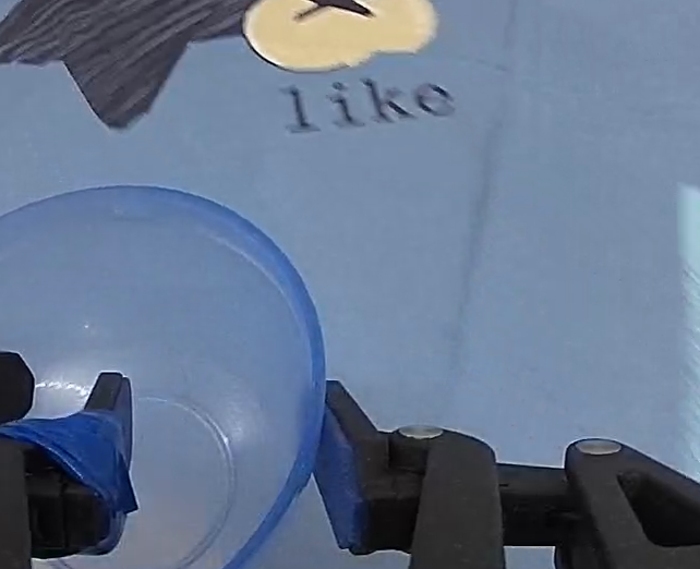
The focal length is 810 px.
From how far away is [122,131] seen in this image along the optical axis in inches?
15.22

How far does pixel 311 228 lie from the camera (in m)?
0.345

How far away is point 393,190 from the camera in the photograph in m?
0.358

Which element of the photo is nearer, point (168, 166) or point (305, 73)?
point (168, 166)

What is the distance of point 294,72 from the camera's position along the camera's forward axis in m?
0.411

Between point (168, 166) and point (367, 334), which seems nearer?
point (367, 334)

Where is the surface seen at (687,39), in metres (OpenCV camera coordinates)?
(0.199, -0.134, 0.426)

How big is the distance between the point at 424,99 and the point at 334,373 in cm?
16.3

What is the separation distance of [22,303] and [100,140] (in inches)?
9.94

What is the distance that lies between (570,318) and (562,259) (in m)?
0.030

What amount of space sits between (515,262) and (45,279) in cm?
22.0

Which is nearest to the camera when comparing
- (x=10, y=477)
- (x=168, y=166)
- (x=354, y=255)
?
(x=10, y=477)

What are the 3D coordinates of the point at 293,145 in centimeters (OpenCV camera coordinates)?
(-2.6, -6.5, 37.7)

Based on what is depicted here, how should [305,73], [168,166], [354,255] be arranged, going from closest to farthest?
1. [354,255]
2. [168,166]
3. [305,73]

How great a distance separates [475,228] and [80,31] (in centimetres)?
26.6

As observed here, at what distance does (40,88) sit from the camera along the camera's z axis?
411mm

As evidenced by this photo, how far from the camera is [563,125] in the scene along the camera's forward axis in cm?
38.2

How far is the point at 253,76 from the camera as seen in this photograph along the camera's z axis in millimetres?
411

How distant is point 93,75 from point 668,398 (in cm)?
33.0

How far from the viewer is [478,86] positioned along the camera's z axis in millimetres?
401

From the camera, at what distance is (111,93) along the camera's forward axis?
405mm

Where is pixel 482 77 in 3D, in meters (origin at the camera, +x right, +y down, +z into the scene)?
(0.070, -0.104, 0.406)

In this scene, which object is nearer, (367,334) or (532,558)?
(532,558)
